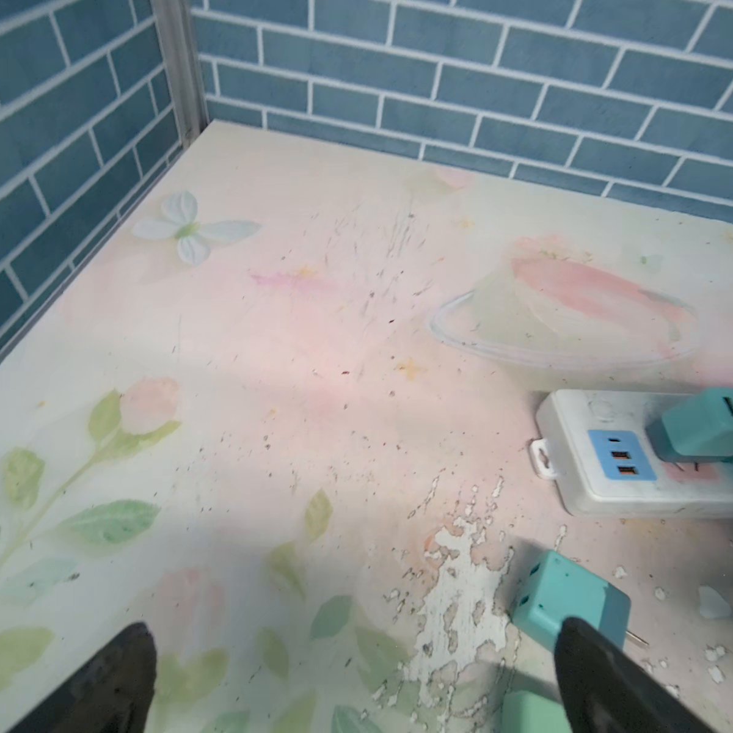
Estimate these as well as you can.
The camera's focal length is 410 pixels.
**Checking alignment with the blue socket block at (622, 456): does the arm go left or right?**
right

**Along the approach axis, how far is the blue socket block at (622, 456) ahead of the jaws? In cm, please. Just the number.**
15.9

